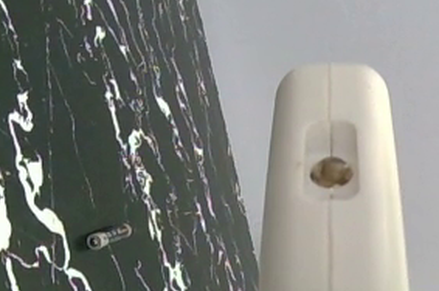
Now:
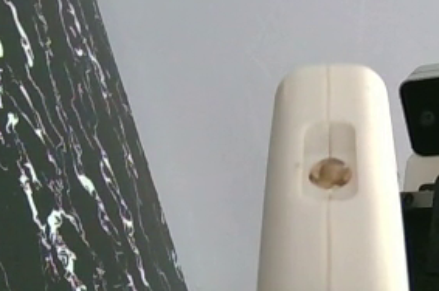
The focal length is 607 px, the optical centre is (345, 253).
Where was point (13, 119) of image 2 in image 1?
[100, 33]
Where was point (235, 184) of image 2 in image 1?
hidden
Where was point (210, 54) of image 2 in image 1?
out of view
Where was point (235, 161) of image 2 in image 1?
hidden
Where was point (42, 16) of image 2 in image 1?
out of view
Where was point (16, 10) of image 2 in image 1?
out of view
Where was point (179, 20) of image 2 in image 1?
out of view
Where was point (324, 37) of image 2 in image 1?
out of view
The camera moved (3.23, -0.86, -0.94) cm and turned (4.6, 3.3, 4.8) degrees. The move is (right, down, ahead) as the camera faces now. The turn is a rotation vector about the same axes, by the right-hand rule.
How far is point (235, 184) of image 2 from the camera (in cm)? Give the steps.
In image 1: hidden, so can't triangulate
Depth ≈ 77.6 cm
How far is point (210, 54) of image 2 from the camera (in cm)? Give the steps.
In image 1: out of view, so can't triangulate
Depth ≈ 74.7 cm
